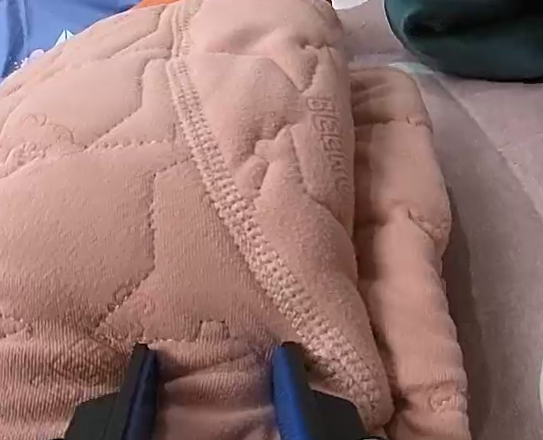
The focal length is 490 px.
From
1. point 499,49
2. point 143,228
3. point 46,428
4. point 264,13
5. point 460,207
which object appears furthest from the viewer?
point 499,49

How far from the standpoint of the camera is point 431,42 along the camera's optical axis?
305mm

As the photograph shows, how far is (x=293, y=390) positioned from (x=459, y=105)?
25.6cm

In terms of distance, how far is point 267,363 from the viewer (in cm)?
10.9

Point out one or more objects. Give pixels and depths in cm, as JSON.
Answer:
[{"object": "quilted pink garment", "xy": [101, 231], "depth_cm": 11.5}]

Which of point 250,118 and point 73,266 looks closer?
point 73,266

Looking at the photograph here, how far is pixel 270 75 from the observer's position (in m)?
0.143

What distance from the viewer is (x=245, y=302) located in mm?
111

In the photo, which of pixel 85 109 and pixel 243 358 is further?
pixel 85 109

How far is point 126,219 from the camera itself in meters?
0.117

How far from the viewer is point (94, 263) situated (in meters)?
0.111

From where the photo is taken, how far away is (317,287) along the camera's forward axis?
112 mm

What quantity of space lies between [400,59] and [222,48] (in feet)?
0.996

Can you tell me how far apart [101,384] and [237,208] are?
5.2 centimetres

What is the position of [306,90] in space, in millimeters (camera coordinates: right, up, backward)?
(11, 38, -143)

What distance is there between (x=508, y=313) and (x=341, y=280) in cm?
9.4

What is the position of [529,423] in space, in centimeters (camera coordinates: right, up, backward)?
(8.6, -6.5, -13.7)

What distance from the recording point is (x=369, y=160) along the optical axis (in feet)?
0.520
